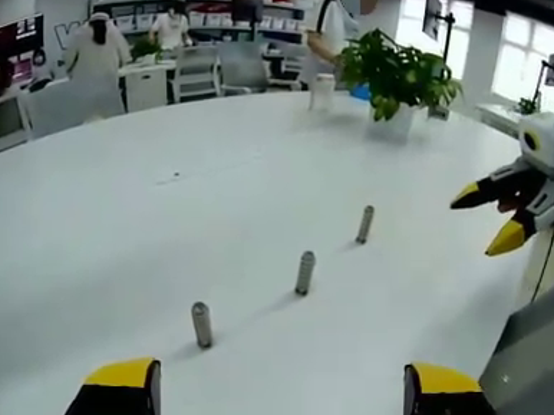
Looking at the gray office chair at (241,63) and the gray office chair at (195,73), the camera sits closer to the gray office chair at (241,63).
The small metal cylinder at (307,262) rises 54 mm from the work surface.
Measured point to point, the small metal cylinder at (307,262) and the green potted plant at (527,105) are 4318 mm apart.
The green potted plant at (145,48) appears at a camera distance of 2822 mm.
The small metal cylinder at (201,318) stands 57 mm high.
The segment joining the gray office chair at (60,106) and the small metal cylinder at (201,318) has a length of 1192 mm.
